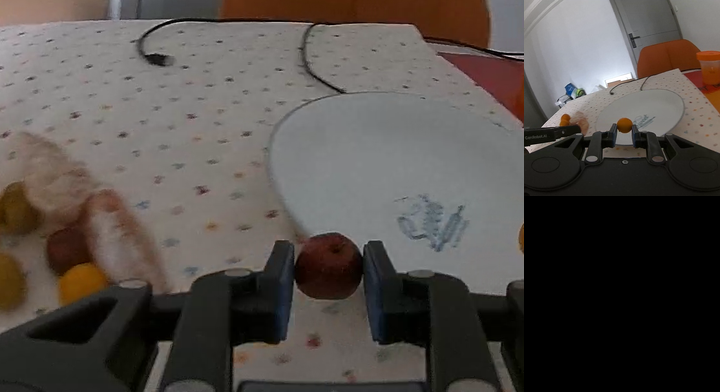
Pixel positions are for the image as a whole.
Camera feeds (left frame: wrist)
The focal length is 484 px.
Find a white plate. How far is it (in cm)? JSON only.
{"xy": [369, 152], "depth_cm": 33.9}
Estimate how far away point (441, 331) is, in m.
0.078
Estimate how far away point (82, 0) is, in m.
1.435
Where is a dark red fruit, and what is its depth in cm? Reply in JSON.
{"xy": [329, 265], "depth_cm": 13.8}
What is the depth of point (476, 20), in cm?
80.5
